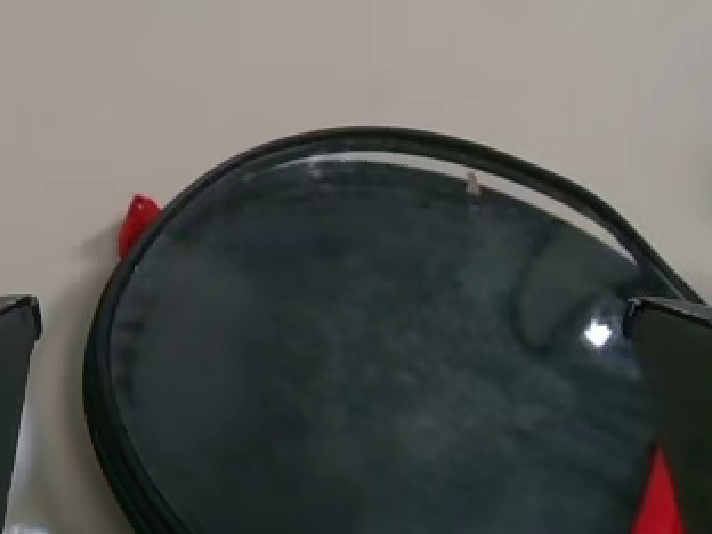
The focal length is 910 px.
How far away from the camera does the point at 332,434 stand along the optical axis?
0.712 feet

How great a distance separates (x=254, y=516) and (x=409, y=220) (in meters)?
0.104

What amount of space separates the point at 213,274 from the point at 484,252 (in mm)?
78

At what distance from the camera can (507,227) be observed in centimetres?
27.2

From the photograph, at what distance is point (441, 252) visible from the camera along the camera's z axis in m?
0.257

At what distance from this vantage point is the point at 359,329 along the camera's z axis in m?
0.240

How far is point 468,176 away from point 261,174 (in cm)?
6.5

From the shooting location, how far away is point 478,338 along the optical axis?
0.774 feet

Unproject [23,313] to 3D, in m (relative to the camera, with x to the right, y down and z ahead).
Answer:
(-0.037, 0.005, 0.098)

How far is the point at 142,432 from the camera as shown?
0.663ft

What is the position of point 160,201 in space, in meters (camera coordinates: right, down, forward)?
(-0.066, -0.022, 0.298)

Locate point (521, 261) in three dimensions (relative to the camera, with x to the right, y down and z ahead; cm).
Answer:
(4.7, -0.2, 26.1)

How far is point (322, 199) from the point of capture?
0.263 m

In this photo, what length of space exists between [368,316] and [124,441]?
74 mm

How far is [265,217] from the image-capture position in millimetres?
259

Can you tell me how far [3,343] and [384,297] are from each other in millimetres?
160

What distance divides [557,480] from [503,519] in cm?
1.7

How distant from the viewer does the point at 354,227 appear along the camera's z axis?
0.258 meters
